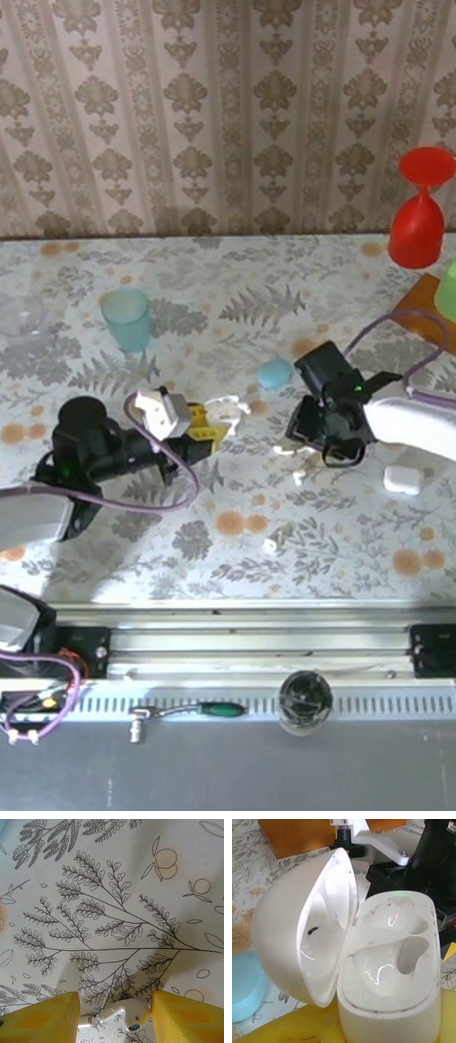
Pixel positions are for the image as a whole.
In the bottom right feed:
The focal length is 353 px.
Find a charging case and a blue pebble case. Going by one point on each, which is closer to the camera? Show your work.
Charging case: pixel (387, 1010), depth ~ 6.1 cm
Blue pebble case: pixel (238, 987), depth ~ 27.2 cm
Comparison: 6.1 < 27.2
Closer: charging case
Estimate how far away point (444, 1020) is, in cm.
7.1
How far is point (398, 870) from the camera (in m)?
0.233
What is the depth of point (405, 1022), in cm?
6.1
